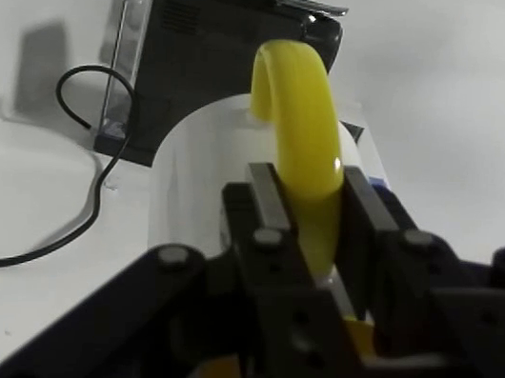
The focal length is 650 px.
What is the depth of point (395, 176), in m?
1.510
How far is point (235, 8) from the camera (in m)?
0.789
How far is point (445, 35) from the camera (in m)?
1.401
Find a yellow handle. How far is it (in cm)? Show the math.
Position in the image: (293, 103)
Edge pixels: (276, 40), (331, 267)
Size in the image = sqrt((331 - 276)^2 + (267 - 40)^2) = 234 px
Physical size ≈ 6.3 cm
Distance = focal length * physical size / size in the image = 650 * 6.3 / 234 = 17.5 cm
